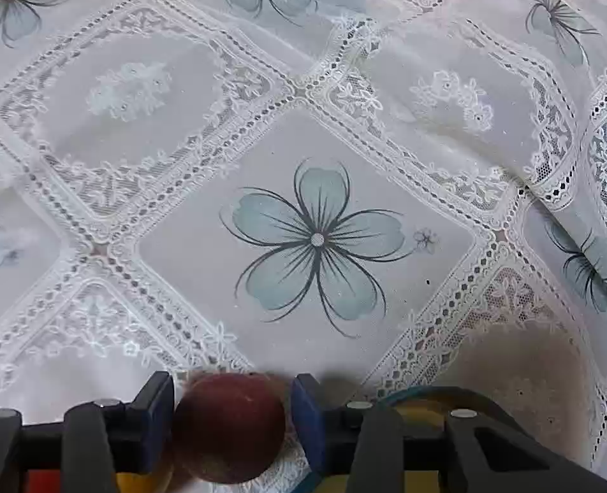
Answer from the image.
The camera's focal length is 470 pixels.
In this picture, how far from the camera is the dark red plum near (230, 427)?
12.5 centimeters, roughly.

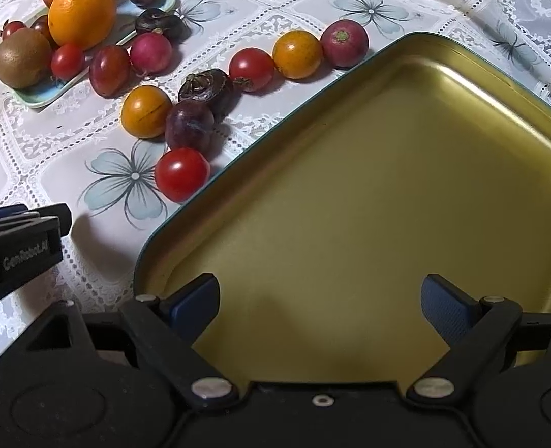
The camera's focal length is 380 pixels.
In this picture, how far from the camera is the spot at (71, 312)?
8.2 centimeters, roughly.

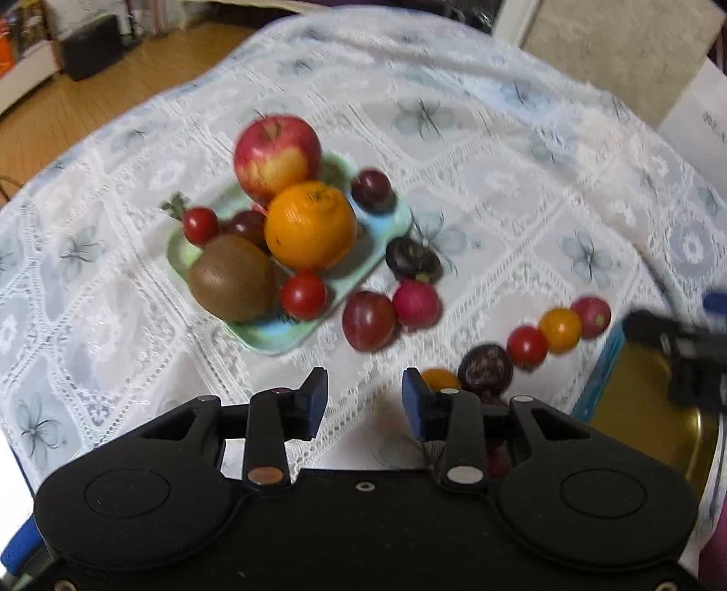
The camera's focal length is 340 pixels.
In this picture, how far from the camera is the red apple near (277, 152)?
22.8 centimeters, roughly.

